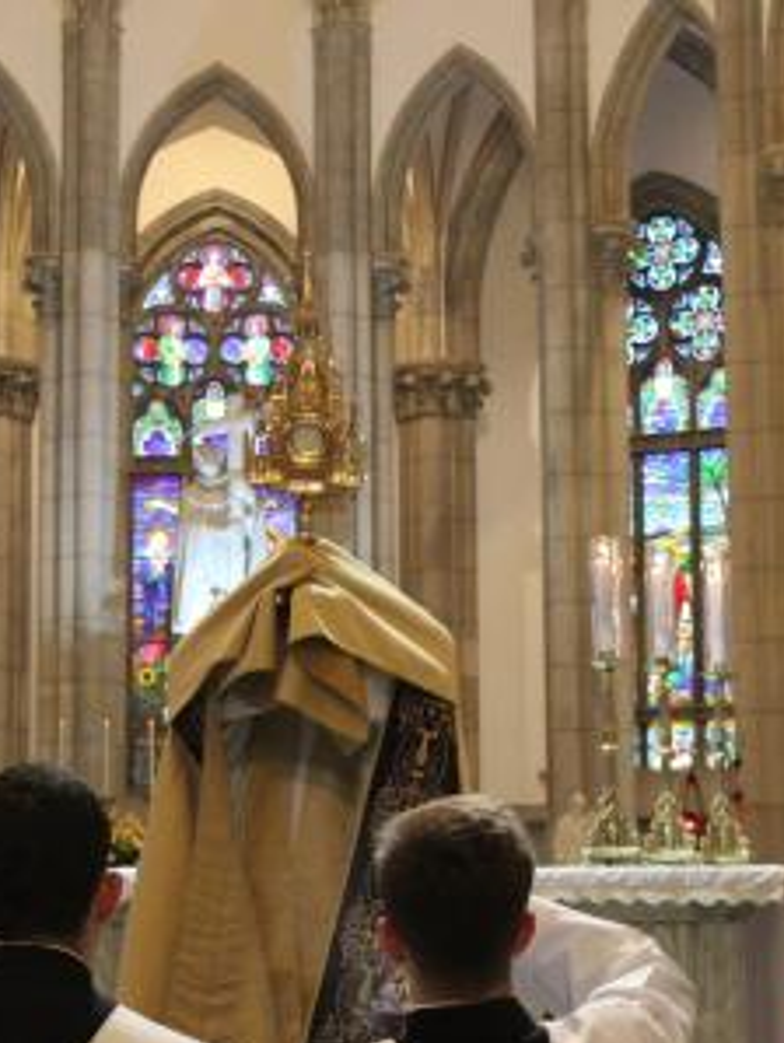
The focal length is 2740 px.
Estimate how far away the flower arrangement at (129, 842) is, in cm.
1030.1
